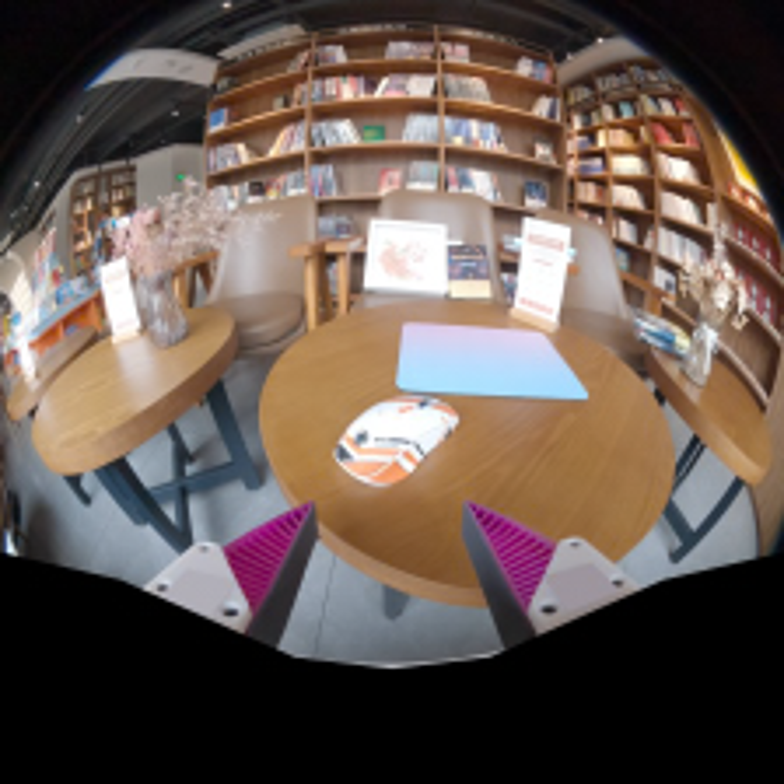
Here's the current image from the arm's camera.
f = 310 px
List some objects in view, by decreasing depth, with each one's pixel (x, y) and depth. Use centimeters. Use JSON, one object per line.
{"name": "framed picture", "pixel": [537, 190], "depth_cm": 162.0}
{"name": "beige leather chair", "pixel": [260, 271], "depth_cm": 108.7}
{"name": "beige leather chair", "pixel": [593, 299], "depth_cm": 103.9}
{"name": "beige leather chair", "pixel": [467, 218], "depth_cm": 102.2}
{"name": "framed picture", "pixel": [411, 257], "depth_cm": 100.7}
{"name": "dark book", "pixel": [467, 264], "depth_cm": 99.7}
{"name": "white sign", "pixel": [544, 260], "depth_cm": 49.2}
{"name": "glass vase", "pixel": [162, 316], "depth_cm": 44.3}
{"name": "pink blue mouse pad", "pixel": [432, 358], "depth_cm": 42.3}
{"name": "white orange computer mouse", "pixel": [390, 439], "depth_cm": 25.1}

